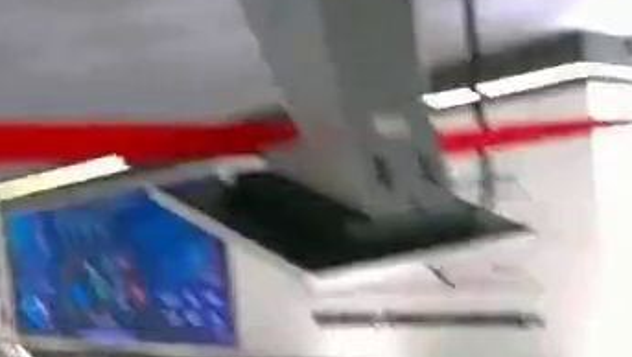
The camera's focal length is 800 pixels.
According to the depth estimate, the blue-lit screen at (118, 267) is 7.56 m from the camera.
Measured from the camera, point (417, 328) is 5.84 m away.
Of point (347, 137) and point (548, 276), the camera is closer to point (347, 137).
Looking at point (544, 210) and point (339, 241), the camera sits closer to point (339, 241).
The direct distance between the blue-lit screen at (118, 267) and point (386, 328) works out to 2.91 m.
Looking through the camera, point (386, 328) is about 5.97 m away.
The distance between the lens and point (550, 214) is 5.41 m.
